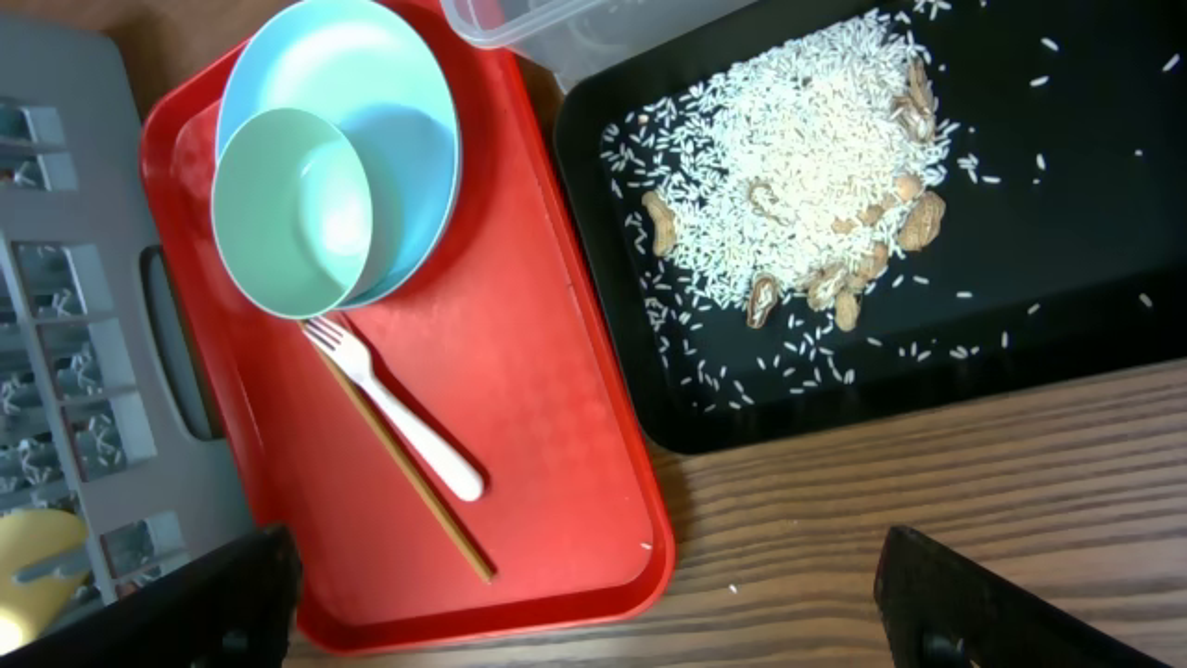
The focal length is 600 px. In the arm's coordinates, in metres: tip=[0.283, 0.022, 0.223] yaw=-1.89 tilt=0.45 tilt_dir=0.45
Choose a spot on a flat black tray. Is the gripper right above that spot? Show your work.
Flat black tray: at (1113, 279)
Where the gripper would land: (732, 355)
Error right in the image ≈ 0.159 m
Error up in the image ≈ 0.042 m
Image right, in the arm's axes = (cos(yaw), sin(yaw)) = (cos(-1.89), sin(-1.89)) = (-0.314, -0.949)
Image up, in the arm's axes = (-sin(yaw), cos(yaw)) = (0.949, -0.314)
Move = error right · image right + error up · image up = 0.159 · (-0.314, -0.949) + 0.042 · (0.949, -0.314) = (-0.010, -0.164) m
Goal = tip + move = (0.283, 0.022) + (-0.010, -0.164) = (0.273, -0.142) m
Length of the move = √((-0.010)² + (-0.164)²) = 0.164 m
Lined up (within 0.02 m)? 0.164 ≥ 0.02, so no
